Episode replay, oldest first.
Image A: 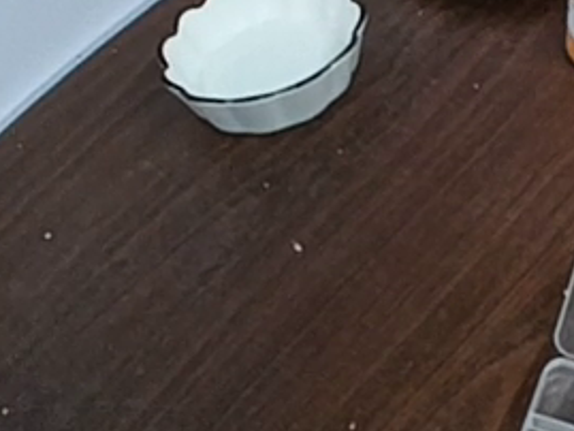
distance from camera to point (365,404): 344 mm.
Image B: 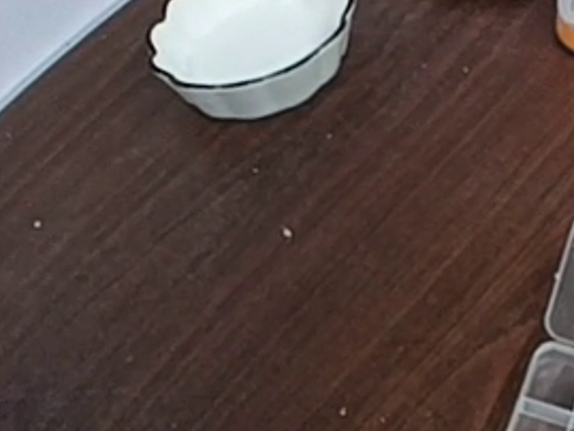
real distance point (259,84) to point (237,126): 47 mm.
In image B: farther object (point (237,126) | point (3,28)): Point (3,28).
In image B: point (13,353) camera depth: 414 mm.
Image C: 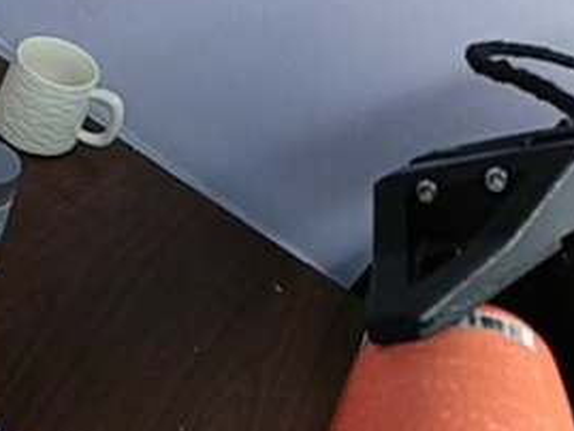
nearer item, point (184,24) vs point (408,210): Point (408,210).
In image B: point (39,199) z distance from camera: 482 mm.
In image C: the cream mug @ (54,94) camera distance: 680 mm.
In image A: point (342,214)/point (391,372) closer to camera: Point (391,372).
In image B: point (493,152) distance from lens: 407 mm.
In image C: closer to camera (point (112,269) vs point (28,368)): Point (28,368).
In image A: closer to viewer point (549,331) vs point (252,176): Point (549,331).
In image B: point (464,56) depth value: 459 mm.
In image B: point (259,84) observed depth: 430 mm.
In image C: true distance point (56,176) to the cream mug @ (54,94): 84 mm.
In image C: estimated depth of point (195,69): 820 mm.
